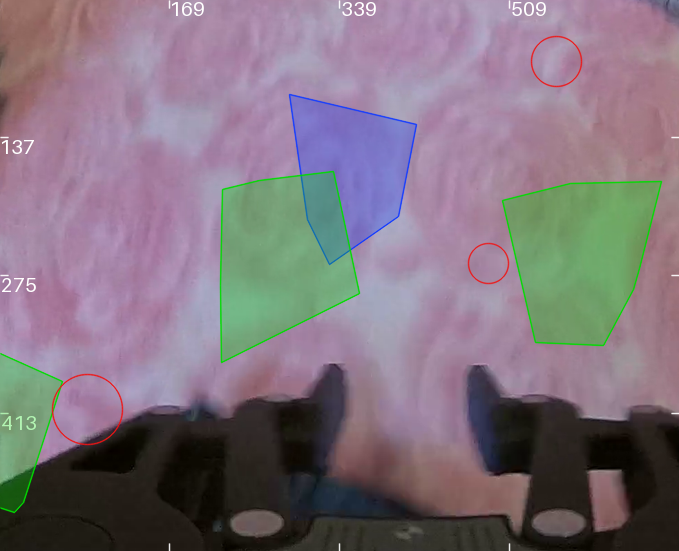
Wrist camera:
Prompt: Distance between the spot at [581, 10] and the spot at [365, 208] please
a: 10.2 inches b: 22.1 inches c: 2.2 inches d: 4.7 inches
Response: a

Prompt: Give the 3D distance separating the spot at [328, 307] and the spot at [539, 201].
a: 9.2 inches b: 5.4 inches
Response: b

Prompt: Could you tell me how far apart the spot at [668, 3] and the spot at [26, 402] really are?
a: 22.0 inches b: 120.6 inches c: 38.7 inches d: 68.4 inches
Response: a

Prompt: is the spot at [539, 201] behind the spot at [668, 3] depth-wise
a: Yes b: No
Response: b

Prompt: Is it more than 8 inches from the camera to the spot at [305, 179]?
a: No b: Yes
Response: b

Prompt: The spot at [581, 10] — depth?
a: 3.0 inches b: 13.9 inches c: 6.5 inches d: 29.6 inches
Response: b

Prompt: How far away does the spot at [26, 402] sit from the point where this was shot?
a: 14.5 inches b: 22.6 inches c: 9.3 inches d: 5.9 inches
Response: c

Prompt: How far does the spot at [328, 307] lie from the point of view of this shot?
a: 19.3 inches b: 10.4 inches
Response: b

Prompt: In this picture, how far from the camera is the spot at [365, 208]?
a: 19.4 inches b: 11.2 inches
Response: b

